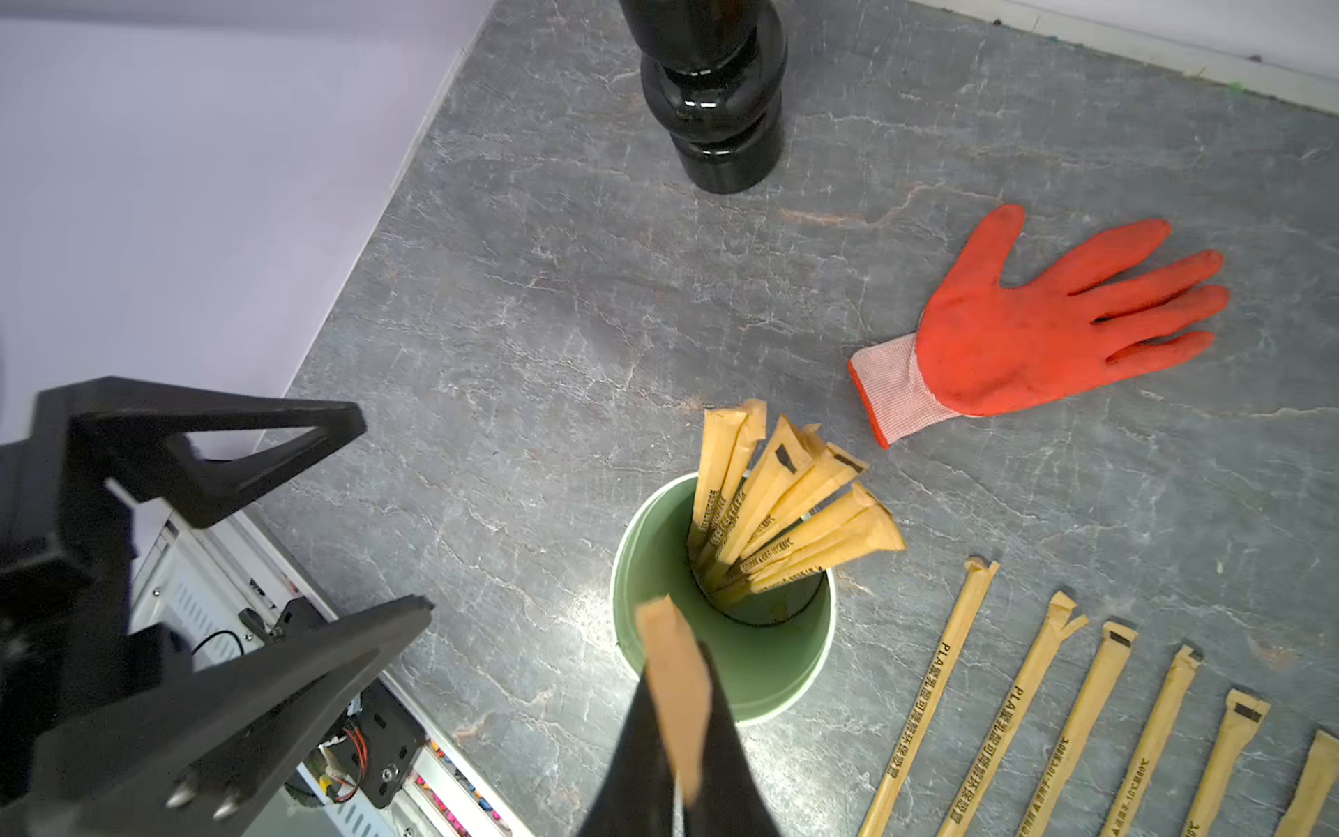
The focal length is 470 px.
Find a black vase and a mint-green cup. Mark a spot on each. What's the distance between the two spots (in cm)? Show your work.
Black vase: at (713, 44), depth ≈ 27.2 cm
Mint-green cup: at (653, 556), depth ≈ 26.2 cm
Offset in the image plane ≈ 27.5 cm
Depth offset = 27.2 - 26.2 = 1.0 cm
Distance = sqrt(offset in the image plane^2 + depth offset^2) = sqrt(27.5^2 + 1.0^2) = 27.5 cm
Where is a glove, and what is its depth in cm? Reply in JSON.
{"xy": [1006, 350], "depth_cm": 32.0}
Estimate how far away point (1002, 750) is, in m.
0.298
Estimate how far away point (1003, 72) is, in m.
0.356
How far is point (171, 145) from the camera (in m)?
0.388
